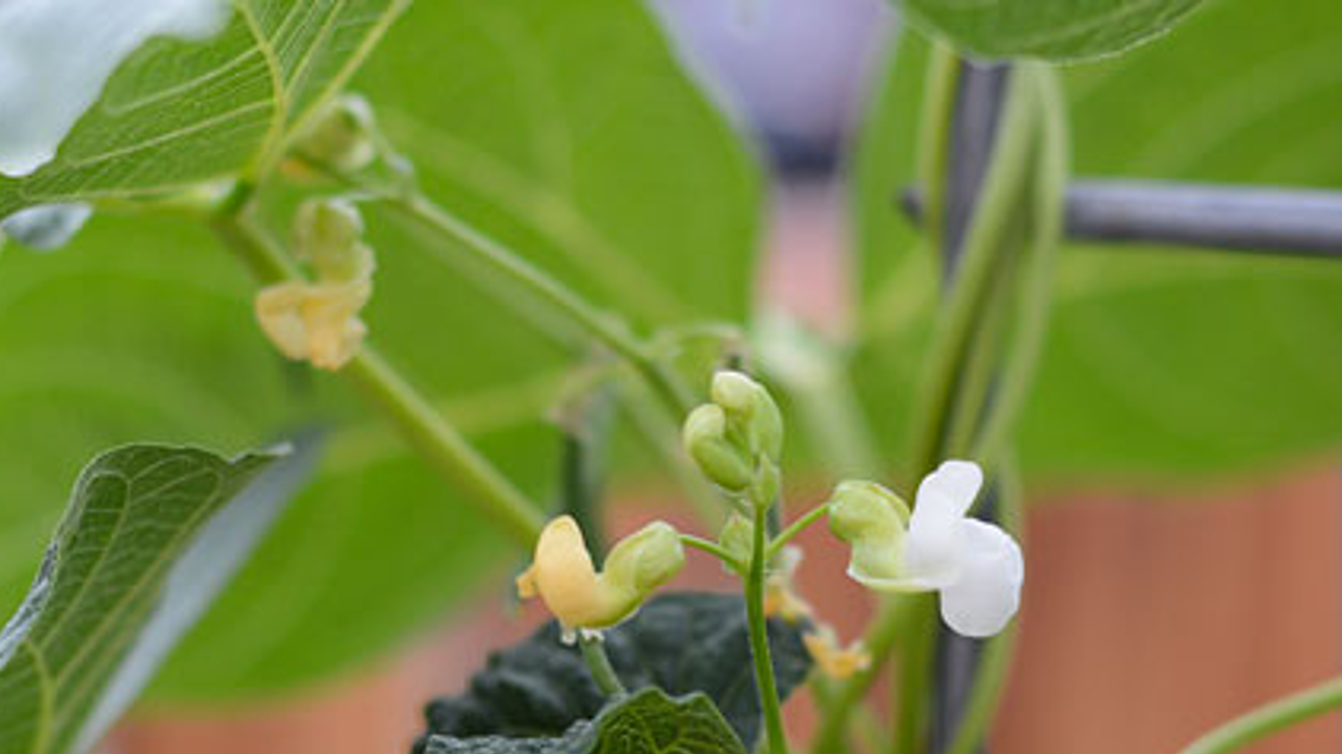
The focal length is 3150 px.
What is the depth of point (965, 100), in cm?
36.7
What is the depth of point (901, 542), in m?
0.26
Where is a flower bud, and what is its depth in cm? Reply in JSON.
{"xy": [599, 586], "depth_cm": 26.4}
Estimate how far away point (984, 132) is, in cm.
36.7
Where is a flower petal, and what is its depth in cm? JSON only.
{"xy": [984, 580], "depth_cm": 25.7}
